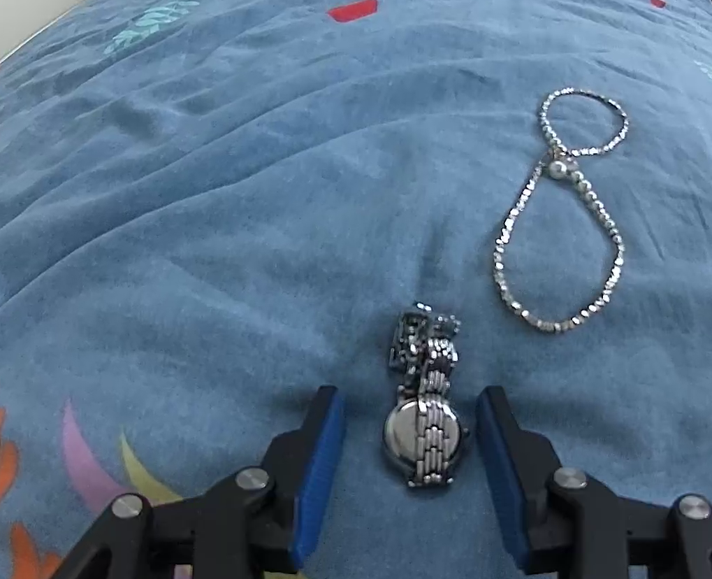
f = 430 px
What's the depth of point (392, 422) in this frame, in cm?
11.0 centimeters from the camera.
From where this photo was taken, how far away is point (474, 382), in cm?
That's 11.6 centimeters.
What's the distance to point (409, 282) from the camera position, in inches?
I'd estimate 5.2 inches.
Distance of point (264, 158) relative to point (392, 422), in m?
I'd say 0.114 meters.
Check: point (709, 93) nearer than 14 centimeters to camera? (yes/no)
no
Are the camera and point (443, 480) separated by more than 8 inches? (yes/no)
no
